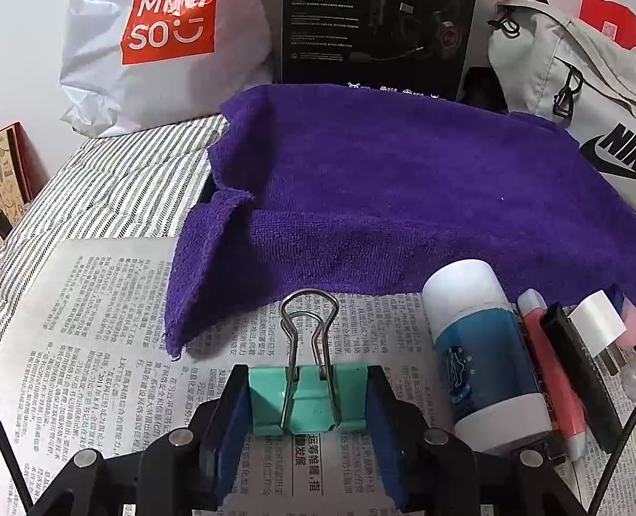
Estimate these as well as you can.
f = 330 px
Can you see whether the blue-and-white tube at (484, 354) or the newspaper at (99, 348) is farther from the camera? The newspaper.
Can you see whether the Miniso bag at (163, 28) or the black Horizon case at (581, 375) is farther from the camera? The Miniso bag.
Can you see whether the spot at pixel (154, 319) or the teal binder clip at (300, 399) is farther from the camera? The spot at pixel (154, 319).
Can you see whether the spot at pixel (428, 441) or the spot at pixel (430, 382) is farther from the camera? The spot at pixel (430, 382).
Can you see whether the pink pen at (551, 370) or the spot at pixel (161, 77) is farther from the camera? The spot at pixel (161, 77).
